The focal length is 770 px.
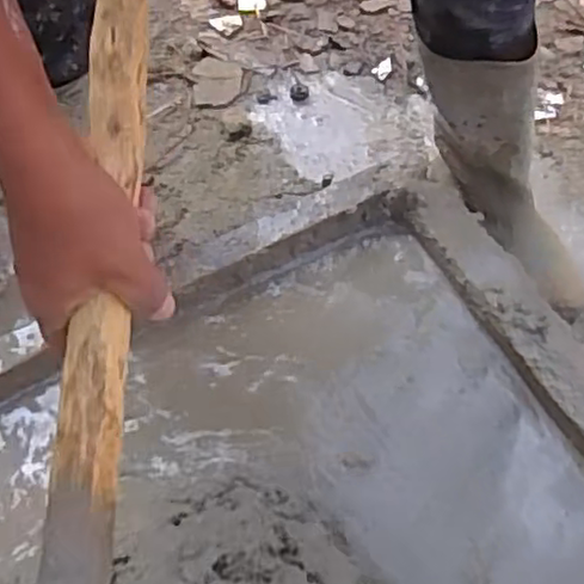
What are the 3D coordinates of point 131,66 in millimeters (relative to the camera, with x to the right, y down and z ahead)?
(-101, -144, 471)

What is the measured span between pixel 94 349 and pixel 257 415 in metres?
0.39

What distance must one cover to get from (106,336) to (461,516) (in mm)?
477

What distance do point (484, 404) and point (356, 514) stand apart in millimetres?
185

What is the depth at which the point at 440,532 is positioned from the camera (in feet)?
2.56

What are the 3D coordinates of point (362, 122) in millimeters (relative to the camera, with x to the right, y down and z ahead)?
(109, -266, 1164)

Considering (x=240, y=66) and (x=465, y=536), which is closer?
(x=465, y=536)

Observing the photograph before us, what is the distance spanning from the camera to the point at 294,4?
1.30 metres

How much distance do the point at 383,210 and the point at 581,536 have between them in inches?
15.68

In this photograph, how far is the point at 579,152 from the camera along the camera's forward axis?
1125mm

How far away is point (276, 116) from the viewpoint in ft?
3.86

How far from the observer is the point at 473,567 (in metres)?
0.77

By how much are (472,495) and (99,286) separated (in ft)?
1.67

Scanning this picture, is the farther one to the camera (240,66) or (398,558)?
(240,66)

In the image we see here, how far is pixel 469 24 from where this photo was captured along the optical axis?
72.4 cm

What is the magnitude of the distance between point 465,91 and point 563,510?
443mm

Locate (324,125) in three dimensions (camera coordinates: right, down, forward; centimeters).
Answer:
(5.0, -26.0, 116.5)

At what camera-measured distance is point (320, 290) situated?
89.1 centimetres

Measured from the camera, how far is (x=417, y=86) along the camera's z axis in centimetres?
120.0

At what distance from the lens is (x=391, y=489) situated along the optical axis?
0.79 metres
